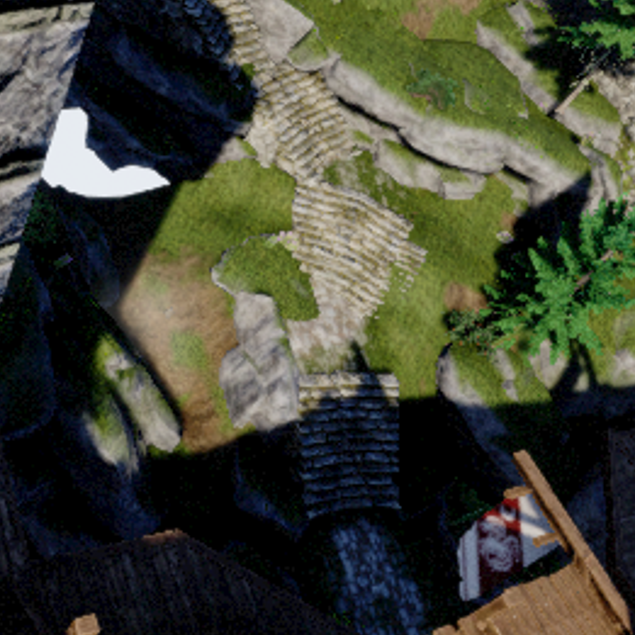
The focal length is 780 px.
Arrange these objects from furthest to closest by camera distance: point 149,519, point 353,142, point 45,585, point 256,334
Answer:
1. point 353,142
2. point 256,334
3. point 149,519
4. point 45,585

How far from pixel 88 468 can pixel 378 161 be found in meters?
16.2

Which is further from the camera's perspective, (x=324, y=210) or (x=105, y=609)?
(x=324, y=210)

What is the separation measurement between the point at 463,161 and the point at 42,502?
18780mm

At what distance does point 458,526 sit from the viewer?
2494 centimetres

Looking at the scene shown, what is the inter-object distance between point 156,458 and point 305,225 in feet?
31.5

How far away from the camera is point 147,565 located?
15783mm

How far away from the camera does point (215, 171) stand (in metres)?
26.4

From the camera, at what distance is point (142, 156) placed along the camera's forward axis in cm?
2468

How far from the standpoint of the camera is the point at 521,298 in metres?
26.3

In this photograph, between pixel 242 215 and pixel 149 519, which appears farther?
pixel 242 215

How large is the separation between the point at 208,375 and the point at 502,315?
10.8 metres

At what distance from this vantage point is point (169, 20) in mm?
23996

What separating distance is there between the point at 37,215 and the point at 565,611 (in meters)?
14.8

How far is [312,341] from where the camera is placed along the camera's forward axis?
24627mm

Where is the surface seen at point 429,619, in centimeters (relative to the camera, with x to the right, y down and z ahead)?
(304, 870, 2317)

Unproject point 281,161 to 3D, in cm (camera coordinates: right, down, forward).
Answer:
(-143, -536, 2664)

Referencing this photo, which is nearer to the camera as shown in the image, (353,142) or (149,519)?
(149,519)

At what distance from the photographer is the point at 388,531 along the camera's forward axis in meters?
24.2

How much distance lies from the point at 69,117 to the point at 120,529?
42.9 feet

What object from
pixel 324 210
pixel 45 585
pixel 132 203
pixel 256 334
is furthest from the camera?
pixel 324 210

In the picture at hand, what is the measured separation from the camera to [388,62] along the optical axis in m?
29.1

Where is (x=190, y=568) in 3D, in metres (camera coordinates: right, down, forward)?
(-2.76, 5.26, 16.22)
